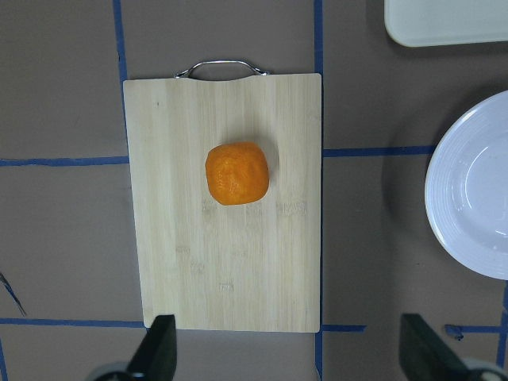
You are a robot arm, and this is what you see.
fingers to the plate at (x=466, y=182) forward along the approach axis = 0.287 metres.
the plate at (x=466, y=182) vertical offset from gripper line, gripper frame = 0.037 metres up.
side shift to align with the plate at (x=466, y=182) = 0.236 metres to the right.
